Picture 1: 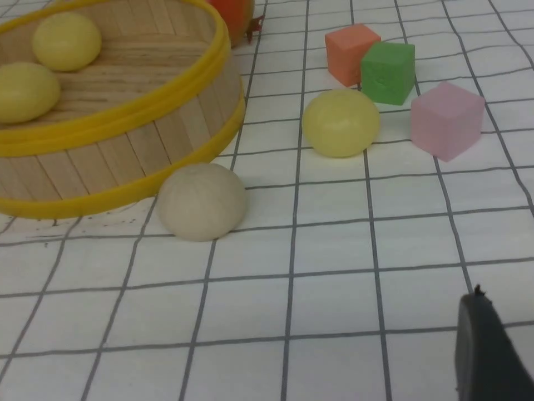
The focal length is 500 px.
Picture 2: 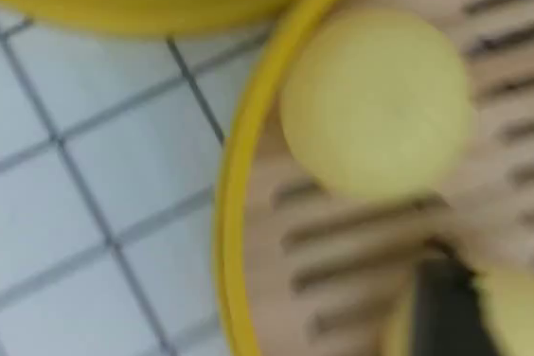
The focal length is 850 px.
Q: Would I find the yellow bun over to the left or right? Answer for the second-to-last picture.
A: left
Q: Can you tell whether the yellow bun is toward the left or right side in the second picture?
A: right
